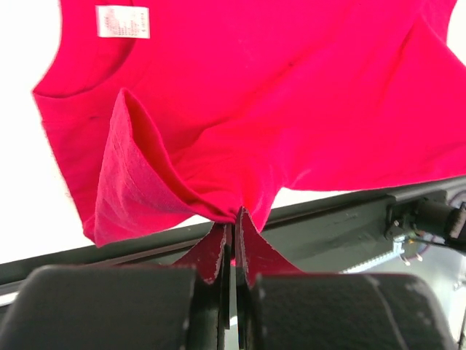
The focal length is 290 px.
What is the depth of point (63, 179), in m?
0.258
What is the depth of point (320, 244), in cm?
44.6
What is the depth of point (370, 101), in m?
0.388
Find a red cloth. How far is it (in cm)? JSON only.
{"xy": [246, 100], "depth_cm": 32.5}
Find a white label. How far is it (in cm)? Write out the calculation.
Pixel: (117, 21)
Opposite edges: (96, 21), (148, 22)
Size in the image = √((148 - 96)² + (22 - 21)²) = 52 px
True size ≈ 4.3 cm
Depth = focal length × true size / size in the image = 290 × 4.3 / 52 = 24.0 cm
